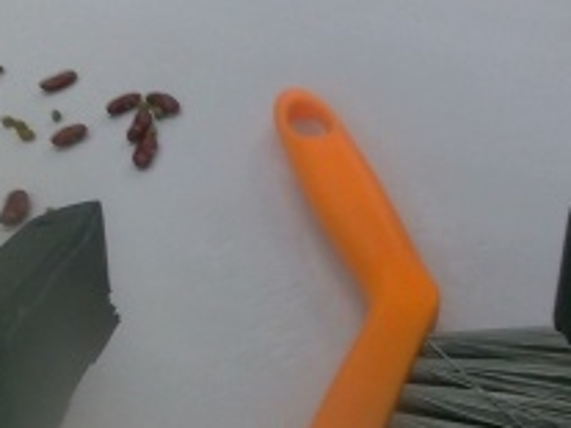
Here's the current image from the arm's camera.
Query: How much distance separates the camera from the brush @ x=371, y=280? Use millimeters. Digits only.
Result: 178
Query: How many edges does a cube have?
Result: A cube has twelve edges.
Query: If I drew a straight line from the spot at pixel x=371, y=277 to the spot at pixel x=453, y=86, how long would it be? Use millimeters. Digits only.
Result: 111
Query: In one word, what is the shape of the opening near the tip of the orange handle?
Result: Oval
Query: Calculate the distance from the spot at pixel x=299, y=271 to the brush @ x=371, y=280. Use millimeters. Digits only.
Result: 23
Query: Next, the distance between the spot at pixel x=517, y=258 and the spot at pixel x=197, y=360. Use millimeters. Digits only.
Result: 102
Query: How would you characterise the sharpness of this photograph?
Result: The photograph is somewhat soft and blurry, with little fine detail.
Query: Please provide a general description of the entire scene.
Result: A bent orange handle lies on a pale surface, with a bundle of greyish bristles or strands beside it at the lower right. Several small reddish-brown, bean-like pieces are scattered at the upper left, above a dark grey object with a partly jagged edge. A dark object is also partly visible at the right edge.
